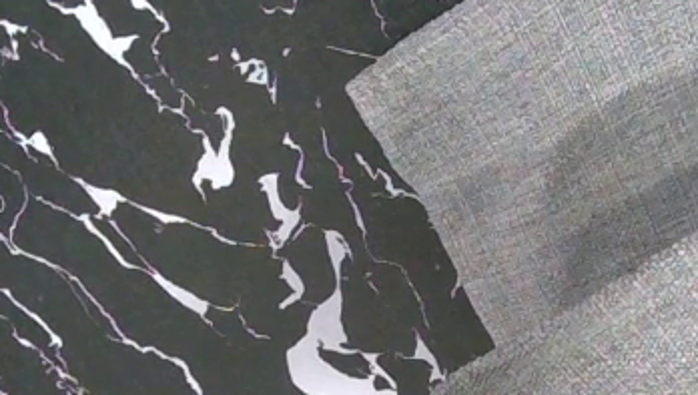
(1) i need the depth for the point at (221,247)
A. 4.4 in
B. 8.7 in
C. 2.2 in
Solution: B
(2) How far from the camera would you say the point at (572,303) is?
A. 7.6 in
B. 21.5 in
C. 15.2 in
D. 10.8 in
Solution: A
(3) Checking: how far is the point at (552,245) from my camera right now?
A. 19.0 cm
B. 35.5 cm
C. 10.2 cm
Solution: A
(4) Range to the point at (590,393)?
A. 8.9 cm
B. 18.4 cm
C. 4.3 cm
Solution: B
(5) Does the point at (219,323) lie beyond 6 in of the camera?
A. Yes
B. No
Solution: A
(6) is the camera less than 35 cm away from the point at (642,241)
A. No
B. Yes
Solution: B
